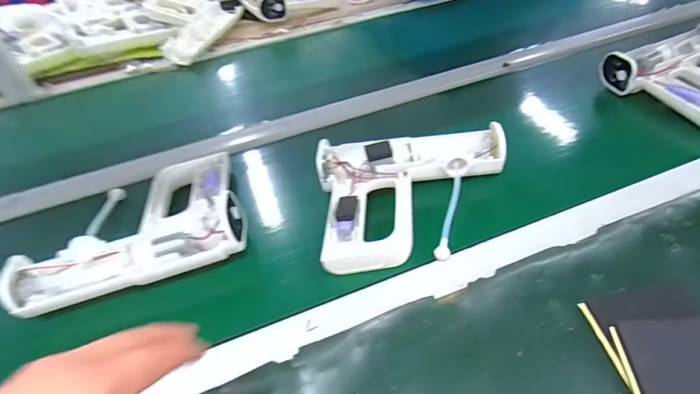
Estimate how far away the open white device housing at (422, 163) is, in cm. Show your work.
Edges: (315, 167), (504, 167)
True size: about 20.5 cm
Size in pixels = 504 - 315 = 189 px
Focal length: about 430 px
Depth = focal length * true size / size in pixels = 430 * 20.5 / 189 = 46.6 cm
